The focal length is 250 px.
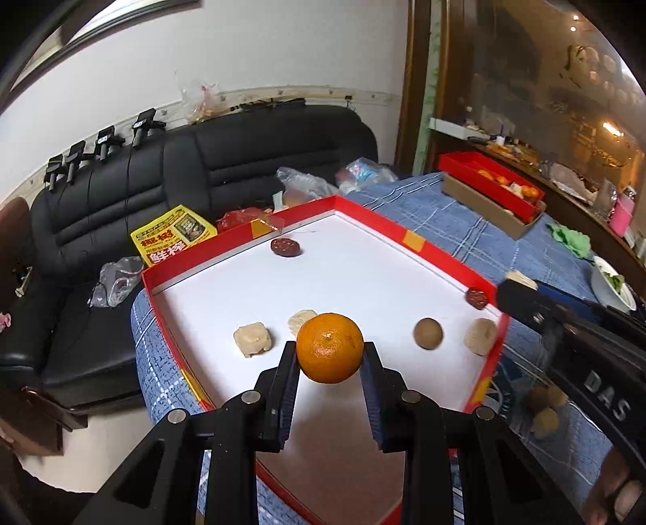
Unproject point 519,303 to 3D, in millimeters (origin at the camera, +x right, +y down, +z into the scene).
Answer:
(101, 9, 100)

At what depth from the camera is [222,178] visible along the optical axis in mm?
911

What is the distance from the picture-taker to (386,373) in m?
0.091

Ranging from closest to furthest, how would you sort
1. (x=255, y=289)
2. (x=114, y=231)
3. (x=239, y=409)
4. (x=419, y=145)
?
(x=239, y=409) → (x=255, y=289) → (x=114, y=231) → (x=419, y=145)

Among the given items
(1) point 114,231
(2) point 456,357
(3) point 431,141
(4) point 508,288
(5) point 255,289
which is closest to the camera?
(4) point 508,288

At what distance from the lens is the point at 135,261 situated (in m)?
0.752

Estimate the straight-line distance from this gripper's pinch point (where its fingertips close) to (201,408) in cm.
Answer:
10.0

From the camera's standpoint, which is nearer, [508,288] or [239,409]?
[239,409]

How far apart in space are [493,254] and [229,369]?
375 millimetres

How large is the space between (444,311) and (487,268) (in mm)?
136

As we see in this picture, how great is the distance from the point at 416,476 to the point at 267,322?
0.166m

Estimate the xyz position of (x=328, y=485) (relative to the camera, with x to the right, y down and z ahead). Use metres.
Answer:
(0.002, 0.118, 0.113)

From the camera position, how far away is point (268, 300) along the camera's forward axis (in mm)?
212

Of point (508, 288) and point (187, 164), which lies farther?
point (187, 164)

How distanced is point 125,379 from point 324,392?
2.615 feet

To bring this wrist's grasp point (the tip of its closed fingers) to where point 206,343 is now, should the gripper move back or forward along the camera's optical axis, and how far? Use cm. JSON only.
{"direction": "forward", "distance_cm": 4.3}

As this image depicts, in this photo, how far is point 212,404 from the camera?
0.438ft

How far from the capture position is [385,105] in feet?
4.175

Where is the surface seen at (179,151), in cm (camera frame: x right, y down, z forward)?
(-59.9, -55.3, 78.1)

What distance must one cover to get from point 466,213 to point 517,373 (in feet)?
1.098

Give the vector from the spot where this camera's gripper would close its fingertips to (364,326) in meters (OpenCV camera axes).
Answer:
(0.033, -0.002, 0.072)

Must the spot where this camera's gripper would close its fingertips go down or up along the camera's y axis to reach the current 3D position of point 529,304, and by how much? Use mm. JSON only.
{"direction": "up", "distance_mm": 26}

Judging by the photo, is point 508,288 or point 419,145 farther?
point 419,145

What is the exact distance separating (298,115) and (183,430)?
125.5cm

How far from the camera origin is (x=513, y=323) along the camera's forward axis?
0.726ft

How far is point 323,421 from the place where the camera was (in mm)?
142

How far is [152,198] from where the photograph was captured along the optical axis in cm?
78.7
